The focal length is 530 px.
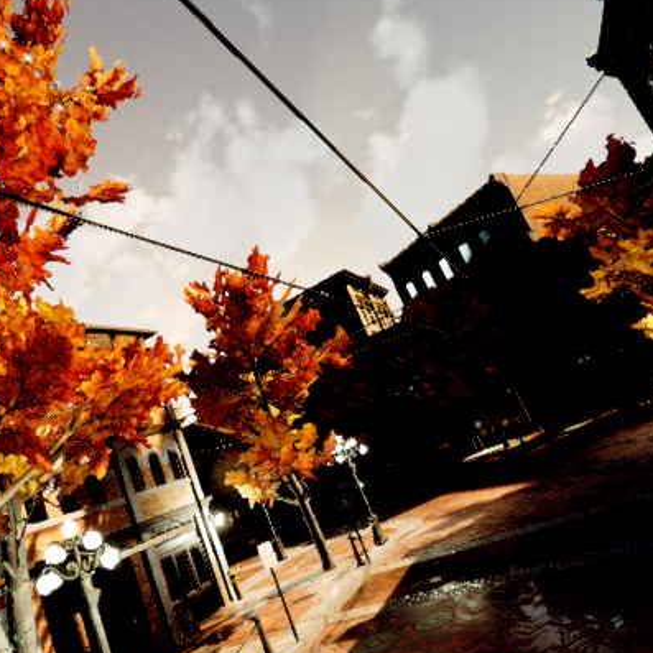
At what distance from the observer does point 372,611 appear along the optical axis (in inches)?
432

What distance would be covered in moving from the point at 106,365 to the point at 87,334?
963 centimetres

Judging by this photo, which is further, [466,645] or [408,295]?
[408,295]

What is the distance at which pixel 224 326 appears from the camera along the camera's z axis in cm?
1607

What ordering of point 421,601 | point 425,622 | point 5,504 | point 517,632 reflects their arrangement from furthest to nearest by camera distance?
1. point 421,601
2. point 425,622
3. point 517,632
4. point 5,504

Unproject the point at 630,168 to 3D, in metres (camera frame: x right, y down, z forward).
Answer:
(11.70, -6.08, 22.59)

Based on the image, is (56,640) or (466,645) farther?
(56,640)

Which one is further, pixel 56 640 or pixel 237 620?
pixel 237 620

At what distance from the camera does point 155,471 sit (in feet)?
53.6

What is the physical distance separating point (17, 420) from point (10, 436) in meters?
0.25

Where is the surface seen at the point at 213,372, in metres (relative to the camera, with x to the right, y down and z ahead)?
(-3.44, 1.40, 15.26)

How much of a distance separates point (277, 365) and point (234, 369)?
1.41 meters

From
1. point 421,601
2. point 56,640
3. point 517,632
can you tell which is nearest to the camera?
point 517,632

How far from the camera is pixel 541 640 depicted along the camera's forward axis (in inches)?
288

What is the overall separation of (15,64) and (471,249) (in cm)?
2932

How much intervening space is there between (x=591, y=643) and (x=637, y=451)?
1239 centimetres

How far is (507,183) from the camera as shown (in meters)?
32.1

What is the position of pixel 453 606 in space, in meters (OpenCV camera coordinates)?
(2.26, 5.16, 9.70)

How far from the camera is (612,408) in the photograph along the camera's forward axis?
2943 cm

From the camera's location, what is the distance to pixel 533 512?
14.4 meters

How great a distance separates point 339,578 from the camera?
14434 mm

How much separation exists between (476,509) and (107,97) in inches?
625

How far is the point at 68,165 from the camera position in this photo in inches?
383
